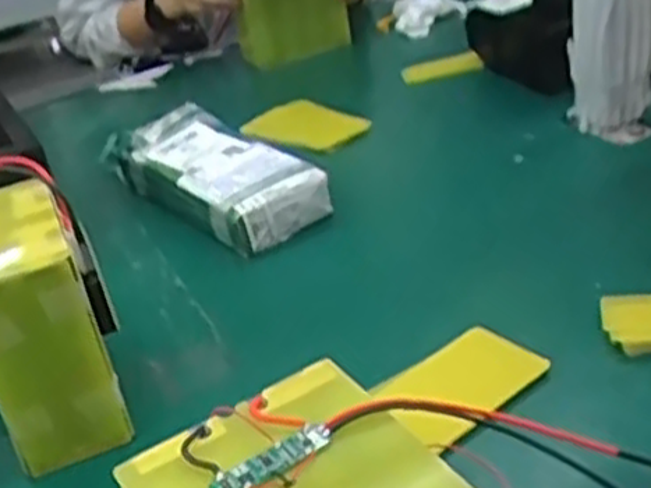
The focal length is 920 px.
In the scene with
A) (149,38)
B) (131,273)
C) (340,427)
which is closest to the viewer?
(340,427)

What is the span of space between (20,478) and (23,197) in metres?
0.185

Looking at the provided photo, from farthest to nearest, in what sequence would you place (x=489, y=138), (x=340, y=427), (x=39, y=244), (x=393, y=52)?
(x=393, y=52), (x=489, y=138), (x=39, y=244), (x=340, y=427)

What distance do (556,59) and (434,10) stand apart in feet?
1.123

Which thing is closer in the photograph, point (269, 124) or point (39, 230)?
point (39, 230)

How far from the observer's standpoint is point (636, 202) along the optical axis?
2.738 ft

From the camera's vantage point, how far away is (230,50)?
1.249m

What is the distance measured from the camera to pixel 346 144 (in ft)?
3.186

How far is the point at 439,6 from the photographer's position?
1.174 metres

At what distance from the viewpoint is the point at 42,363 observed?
1.861 ft

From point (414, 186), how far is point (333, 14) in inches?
14.70

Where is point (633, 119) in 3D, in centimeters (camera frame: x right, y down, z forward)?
(29.9, -12.1, 87.8)

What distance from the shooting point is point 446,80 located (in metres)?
1.085

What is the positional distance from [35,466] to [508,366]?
31.2cm

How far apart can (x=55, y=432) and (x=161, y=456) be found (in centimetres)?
14.3

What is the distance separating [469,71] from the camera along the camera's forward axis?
1.061 metres

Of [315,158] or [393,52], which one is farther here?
[393,52]

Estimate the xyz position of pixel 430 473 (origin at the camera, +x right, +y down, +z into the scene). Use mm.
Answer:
(50, 110, 439)

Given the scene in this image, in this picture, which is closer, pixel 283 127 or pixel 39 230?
pixel 39 230

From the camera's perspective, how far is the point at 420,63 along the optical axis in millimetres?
1151

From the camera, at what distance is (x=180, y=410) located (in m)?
0.626

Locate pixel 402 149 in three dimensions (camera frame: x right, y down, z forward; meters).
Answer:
(0.080, -0.098, 0.949)

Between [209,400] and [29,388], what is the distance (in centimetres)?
12.4
